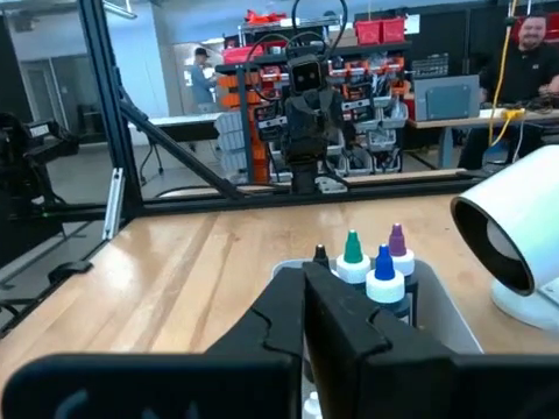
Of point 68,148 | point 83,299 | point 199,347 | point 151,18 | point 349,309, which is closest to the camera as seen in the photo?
point 349,309

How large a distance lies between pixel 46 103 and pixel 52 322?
4.89 metres

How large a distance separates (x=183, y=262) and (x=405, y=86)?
2.00 m

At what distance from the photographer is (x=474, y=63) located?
377.6 cm

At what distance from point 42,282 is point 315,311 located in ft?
8.92

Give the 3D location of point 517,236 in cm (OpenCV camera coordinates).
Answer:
(19.1, 2.2, 31.0)

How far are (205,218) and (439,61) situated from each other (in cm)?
361.0

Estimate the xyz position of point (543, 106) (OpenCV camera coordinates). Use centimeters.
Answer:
(150.2, -58.8, 221.5)

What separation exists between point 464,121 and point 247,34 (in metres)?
2.29

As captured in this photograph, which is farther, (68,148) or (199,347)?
(68,148)

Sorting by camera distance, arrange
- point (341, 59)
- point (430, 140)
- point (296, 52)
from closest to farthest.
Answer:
point (296, 52) < point (341, 59) < point (430, 140)

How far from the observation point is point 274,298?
8.1cm

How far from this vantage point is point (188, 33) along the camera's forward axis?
4.35m

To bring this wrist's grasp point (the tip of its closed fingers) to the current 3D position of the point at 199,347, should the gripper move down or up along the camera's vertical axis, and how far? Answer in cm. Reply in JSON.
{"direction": "down", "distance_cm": 11.6}

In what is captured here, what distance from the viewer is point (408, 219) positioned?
63.6cm

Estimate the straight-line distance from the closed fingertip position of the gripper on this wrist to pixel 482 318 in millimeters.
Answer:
343

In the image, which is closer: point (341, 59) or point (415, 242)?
point (415, 242)

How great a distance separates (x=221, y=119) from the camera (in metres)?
2.70

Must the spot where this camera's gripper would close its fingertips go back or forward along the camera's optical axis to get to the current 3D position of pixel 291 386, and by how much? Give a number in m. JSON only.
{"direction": "back", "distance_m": 0.072}

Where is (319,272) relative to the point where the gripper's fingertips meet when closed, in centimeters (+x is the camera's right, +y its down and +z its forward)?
(0.3, -0.3, -1.2)

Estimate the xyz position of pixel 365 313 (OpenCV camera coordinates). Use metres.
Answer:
(0.016, 0.020, 0.074)

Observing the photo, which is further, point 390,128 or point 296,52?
point 390,128

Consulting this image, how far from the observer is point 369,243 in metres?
0.56

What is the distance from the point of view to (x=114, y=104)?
0.71m

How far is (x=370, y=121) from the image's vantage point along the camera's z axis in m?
2.16

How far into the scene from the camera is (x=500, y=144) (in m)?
2.18

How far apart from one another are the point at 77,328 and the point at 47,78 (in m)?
4.90
